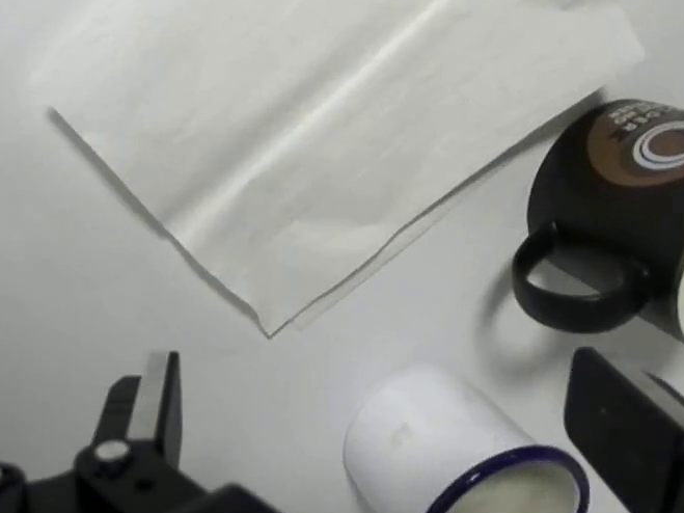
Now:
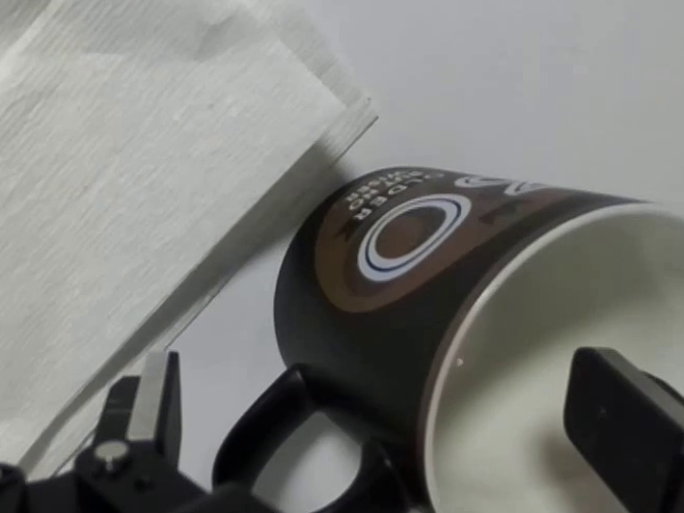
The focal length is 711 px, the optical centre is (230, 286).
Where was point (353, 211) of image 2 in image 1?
[619, 124]
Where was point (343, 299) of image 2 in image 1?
[617, 176]
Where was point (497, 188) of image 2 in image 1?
out of view
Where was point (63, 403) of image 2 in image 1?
[406, 221]
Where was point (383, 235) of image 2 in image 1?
[654, 141]
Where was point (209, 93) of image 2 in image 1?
[562, 32]
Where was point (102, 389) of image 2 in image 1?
[425, 215]
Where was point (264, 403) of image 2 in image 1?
[534, 237]
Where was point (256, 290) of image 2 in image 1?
[528, 166]
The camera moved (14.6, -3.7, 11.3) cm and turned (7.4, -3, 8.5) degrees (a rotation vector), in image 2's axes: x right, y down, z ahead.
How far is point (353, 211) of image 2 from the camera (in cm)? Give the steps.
Match in image 1: (619, 124)
Lens distortion: small
Corrected for the turn = (619, 124) rotated by (-7.4, 3, -8.5) degrees = (636, 157)
Shift in x = 636 - 353 = 283 px
Pixels from centre = 636 - 230 = 406 px
Depth = (focal length * move right - pixels from centre * move ahead) / shift = (711 * 14.6 - 406 * 11.3) / 283 = (10380.6 - 4587.8) / 283 = 5792.8 / 283 = 20.5 cm
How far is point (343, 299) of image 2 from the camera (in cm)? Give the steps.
Match in image 1: (617, 176)
Lens distortion: small
Corrected for the turn = (617, 176) rotated by (-7.4, 3, -8.5) degrees = (645, 207)
Shift in x = 645 - 343 = 302 px
Pixels from centre = 645 - 230 = 415 px
Depth = (focal length * move right - pixels from centre * move ahead) / shift = (711 * 14.6 - 415 * 11.3) / 302 = (10380.6 - 4689.5) / 302 = 5691.1 / 302 = 18.8 cm
